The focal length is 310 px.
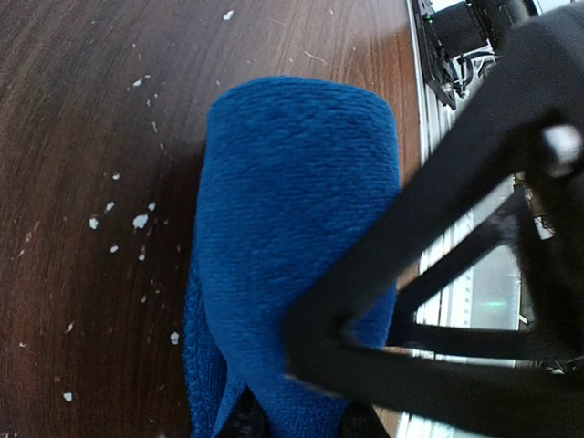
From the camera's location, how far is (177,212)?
98 mm

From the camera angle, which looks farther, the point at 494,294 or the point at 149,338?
the point at 494,294

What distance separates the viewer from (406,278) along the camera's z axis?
193mm

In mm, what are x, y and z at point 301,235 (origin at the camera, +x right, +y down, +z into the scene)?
(0, 2, 66)

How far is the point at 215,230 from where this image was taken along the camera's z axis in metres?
0.069

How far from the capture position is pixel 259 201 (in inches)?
2.60

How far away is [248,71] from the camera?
4.86 inches

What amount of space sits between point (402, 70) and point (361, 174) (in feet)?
0.740

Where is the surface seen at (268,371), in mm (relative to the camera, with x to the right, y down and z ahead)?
(-7, 33, 66)

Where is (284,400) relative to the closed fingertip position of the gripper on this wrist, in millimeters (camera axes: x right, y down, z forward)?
(-5, -13, -29)

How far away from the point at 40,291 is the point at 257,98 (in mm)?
80

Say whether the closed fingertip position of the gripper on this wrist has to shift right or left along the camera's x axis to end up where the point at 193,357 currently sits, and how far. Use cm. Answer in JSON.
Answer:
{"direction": "left", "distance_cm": 3.6}

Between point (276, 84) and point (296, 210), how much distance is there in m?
0.029

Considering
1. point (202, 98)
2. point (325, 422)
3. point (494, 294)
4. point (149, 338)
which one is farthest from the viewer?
point (494, 294)

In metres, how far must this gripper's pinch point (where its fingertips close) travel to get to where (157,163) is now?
0.089

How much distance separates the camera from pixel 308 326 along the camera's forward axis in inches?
2.38

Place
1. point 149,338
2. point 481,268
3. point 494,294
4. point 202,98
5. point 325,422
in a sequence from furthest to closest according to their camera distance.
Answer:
point 494,294 > point 481,268 > point 202,98 > point 149,338 > point 325,422

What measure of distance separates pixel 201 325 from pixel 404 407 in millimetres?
70

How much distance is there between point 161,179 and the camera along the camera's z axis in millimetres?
94

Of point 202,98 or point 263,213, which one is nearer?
point 263,213

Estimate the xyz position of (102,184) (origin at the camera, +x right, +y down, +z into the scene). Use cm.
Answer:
(-6.1, -1.3, 8.1)

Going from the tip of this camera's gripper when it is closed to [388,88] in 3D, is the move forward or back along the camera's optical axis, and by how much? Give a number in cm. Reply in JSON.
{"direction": "forward", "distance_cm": 11.8}

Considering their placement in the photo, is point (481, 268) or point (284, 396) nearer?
point (284, 396)

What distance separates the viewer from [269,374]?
2.58 inches

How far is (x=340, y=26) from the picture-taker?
7.09 inches

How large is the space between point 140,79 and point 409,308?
0.430 ft

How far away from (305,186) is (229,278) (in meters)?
0.027
